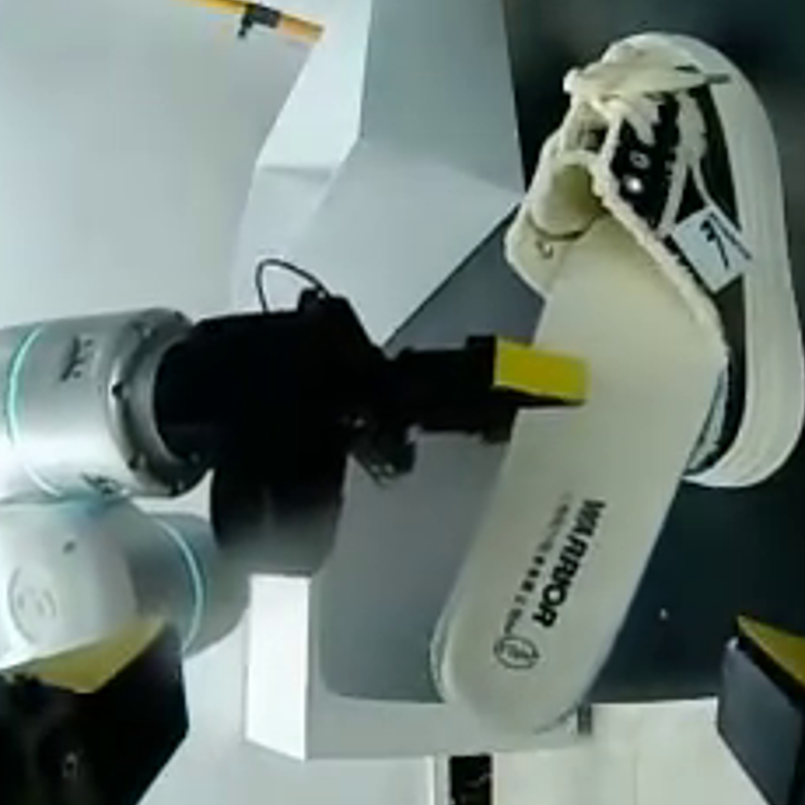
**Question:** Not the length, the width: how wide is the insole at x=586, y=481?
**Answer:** roughly 6.7 centimeters

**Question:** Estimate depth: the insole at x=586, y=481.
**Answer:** The insole at x=586, y=481 sits about 27.9 centimeters away.

